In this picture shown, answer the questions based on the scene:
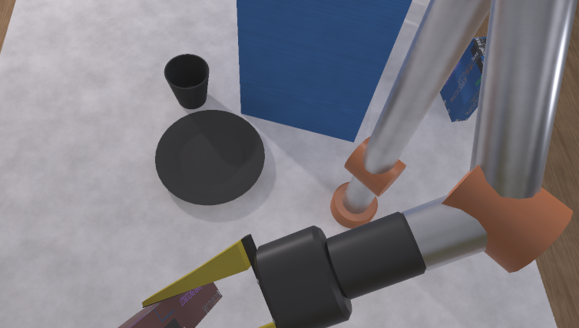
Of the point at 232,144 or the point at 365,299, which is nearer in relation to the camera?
the point at 365,299

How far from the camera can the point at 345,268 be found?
13.28 inches

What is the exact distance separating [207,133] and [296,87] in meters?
0.218

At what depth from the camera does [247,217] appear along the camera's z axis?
83.1cm

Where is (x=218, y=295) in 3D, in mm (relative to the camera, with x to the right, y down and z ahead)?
(-76, 140, 469)

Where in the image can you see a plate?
[210, 157]

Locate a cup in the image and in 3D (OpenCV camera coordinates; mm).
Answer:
[188, 77], at (-214, -184, 931)

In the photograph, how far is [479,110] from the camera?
318 mm

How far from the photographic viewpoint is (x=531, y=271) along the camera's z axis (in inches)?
32.43

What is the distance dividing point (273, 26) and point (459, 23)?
370 mm

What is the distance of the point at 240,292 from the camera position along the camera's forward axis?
0.767m

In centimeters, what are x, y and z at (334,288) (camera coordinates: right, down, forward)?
(3.5, 9.6, 34.0)

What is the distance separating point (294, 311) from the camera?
34.3cm

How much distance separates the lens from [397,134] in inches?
21.68

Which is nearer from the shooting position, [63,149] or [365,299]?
[365,299]

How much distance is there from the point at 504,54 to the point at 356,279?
0.625ft

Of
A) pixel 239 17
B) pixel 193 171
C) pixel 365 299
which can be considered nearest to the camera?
pixel 239 17

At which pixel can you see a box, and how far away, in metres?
(465, 82), 0.893 metres

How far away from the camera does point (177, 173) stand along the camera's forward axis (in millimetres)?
852

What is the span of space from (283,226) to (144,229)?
255 millimetres
